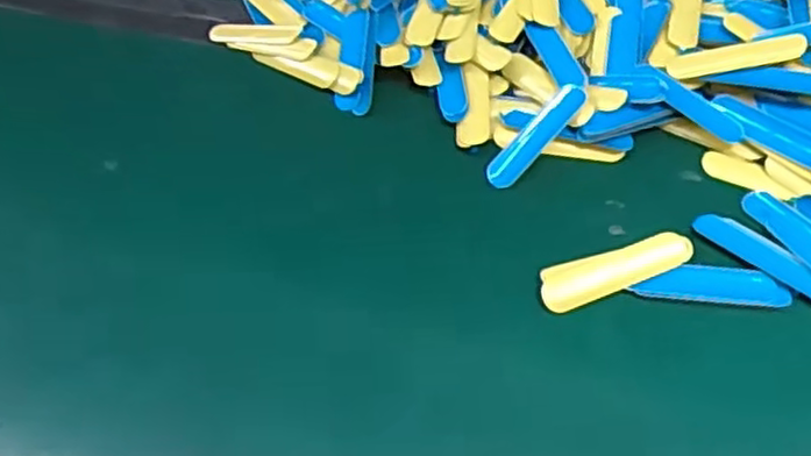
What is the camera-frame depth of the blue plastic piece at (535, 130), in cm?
37.6
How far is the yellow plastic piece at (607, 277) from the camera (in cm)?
32.9
